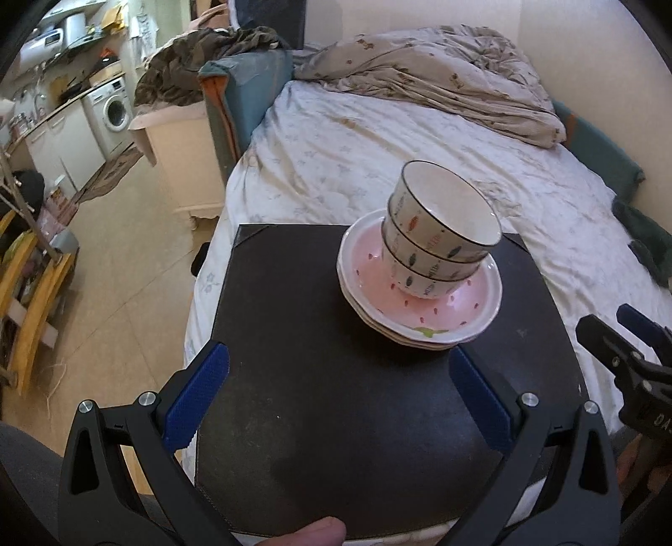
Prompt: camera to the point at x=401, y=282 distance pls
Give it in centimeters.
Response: 24.7

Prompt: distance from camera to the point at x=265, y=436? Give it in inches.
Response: 7.9

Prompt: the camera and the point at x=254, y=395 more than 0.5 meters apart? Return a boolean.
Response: false

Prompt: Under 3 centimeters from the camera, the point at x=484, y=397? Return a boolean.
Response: false

